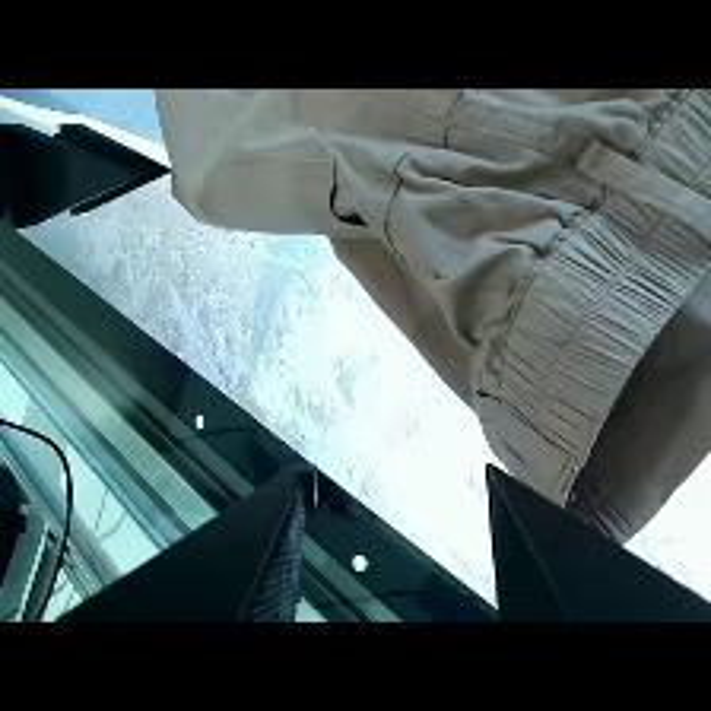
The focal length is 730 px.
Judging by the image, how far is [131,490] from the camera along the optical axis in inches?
19.47

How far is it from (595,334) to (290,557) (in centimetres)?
10.8

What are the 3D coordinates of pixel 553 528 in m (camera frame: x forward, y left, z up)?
(0.129, -0.043, -0.024)

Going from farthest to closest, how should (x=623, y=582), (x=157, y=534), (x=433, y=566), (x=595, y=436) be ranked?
(x=157, y=534) → (x=433, y=566) → (x=595, y=436) → (x=623, y=582)

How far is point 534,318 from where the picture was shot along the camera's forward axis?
20.6cm

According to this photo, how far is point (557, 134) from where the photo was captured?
21.1 cm

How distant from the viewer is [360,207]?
23.1 cm

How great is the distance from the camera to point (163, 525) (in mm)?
469

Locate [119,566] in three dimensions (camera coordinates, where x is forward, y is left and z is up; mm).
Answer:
(494, 129, -116)

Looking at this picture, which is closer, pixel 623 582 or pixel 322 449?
pixel 623 582

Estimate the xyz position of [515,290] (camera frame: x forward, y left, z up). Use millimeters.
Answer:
(207, -59, 30)

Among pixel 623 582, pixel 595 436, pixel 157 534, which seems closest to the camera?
pixel 623 582

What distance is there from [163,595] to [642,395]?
17.7 cm

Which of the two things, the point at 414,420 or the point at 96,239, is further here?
the point at 96,239

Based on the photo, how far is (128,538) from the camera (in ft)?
1.61

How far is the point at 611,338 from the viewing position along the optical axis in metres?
0.20

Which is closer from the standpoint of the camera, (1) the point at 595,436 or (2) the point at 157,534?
(1) the point at 595,436

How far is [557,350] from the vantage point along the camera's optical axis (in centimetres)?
20.3

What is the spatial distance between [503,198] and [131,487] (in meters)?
0.36

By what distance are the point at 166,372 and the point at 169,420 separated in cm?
3.3

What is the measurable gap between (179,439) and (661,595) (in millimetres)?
387

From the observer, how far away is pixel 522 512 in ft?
0.45

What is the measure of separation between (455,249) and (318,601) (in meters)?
0.23
